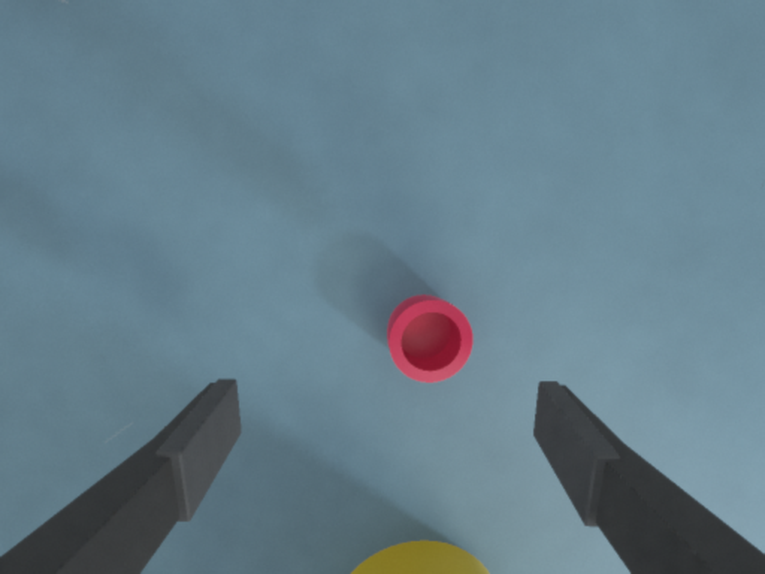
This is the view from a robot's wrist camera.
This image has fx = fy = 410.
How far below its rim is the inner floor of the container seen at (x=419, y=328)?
approx. 0.014 meters

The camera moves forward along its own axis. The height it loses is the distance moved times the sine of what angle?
approx. 80 degrees

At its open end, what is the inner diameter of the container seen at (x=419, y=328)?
approx. 0.023 meters

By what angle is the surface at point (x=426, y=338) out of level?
approx. 0 degrees

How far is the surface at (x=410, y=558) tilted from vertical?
approx. 2 degrees

